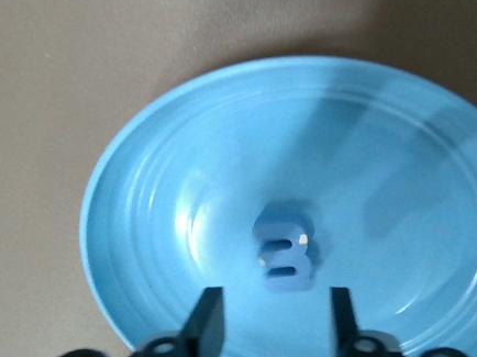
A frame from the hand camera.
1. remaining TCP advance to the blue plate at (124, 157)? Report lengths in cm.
1.0 centimeters
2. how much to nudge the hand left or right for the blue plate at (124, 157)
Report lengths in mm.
61 millimeters left
